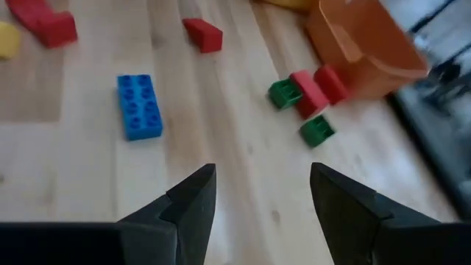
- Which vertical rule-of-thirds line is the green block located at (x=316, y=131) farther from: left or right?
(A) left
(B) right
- A
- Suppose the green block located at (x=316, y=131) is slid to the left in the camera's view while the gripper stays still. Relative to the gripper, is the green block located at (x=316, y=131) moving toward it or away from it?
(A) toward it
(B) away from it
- A
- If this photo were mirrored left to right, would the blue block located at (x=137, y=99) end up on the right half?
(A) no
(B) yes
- B
